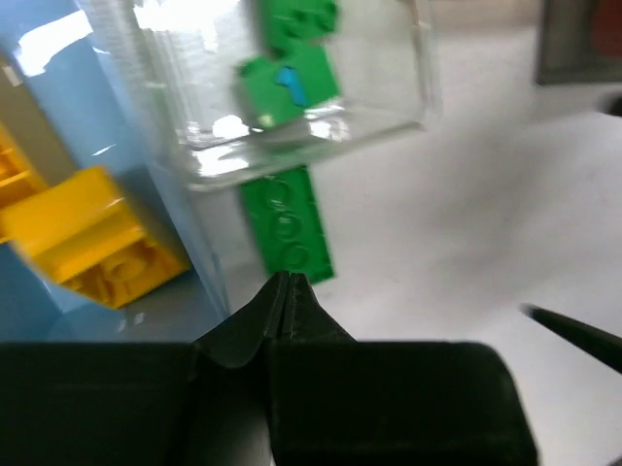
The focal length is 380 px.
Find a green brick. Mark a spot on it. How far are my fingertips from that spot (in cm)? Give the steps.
Where the fingertips would meet: at (289, 279), depth ≈ 14.9 cm
Green brick: at (279, 201), depth ≈ 17.3 cm
Ahead = object depth - fingertip depth = 17.3 - 14.9 = 2.4 cm
Right of the fingertips ≈ -0.6 cm
Down from the fingertips ≈ -3.3 cm
Straight-line distance = √(ahead² + right² + down²) = √(2.4² + (-0.6)² + (-3.3)²) = 4.1 cm
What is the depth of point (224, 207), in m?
0.17
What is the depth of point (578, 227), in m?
0.24
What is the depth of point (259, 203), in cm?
17.3
